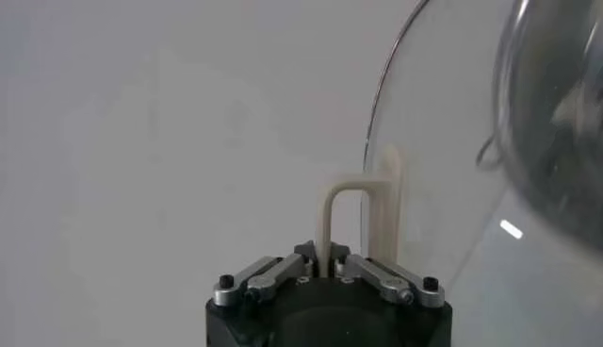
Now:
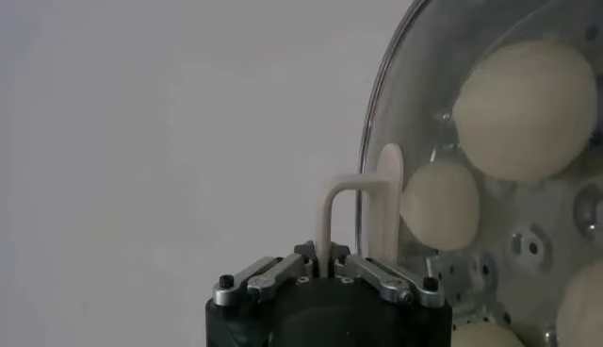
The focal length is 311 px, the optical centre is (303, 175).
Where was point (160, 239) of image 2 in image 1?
[244, 59]
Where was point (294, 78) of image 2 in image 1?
out of view
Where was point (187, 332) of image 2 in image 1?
[251, 168]
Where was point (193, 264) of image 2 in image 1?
[273, 95]
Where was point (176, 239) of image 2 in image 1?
[261, 62]
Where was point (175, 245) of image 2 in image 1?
[259, 69]
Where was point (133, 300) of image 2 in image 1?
[204, 124]
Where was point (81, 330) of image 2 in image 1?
[149, 146]
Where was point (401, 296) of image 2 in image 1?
on the gripper
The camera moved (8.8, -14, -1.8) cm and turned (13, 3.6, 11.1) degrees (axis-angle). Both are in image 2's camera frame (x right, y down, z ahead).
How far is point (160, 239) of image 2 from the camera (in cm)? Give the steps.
In image 1: (244, 59)
Lens distortion: small
Without the rotation = (244, 59) rotated by (-13, -3.6, -11.1) degrees = (213, 147)
Parallax in y = 147 - 239 = -92 px
Pixels from centre = 147 - 175 = -28 px
Depth = (focal length * move down - pixels from centre * move ahead) / parallax = (311 * (-14) - (-28) * (-1.8)) / (-92) = (-4354 - 50.4) / (-92) = -4404.4 / (-92) = 47.9 cm
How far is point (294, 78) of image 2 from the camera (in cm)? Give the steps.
In image 1: out of view, so can't triangulate
Depth by eye: about 42.7 cm
